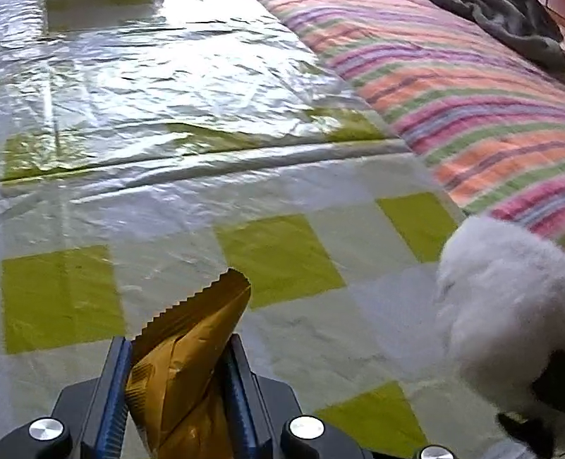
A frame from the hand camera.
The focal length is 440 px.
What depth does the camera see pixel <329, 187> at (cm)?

28.2 cm

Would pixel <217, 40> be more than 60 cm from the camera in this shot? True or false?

false

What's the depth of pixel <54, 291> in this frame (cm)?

18.0 cm

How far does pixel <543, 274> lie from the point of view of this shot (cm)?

12.1 cm

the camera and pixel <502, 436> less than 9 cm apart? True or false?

false

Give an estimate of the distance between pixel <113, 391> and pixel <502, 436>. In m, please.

0.194 m

